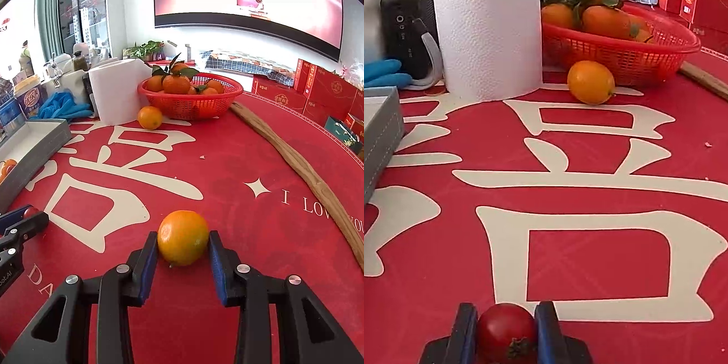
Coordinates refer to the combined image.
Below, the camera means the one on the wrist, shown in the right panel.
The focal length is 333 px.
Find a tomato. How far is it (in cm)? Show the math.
Pixel: (505, 333)
Edges: (491, 305), (518, 358)
Span in the image = √((518 − 491)² + (358 − 305)²) = 59 px
Physical span ≈ 1.9 cm
Distance = focal length × physical span / span in the image = 333 × 1.9 / 59 = 10.7 cm
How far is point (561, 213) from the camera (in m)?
0.15
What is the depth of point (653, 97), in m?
0.22
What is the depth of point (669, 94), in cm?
22.5
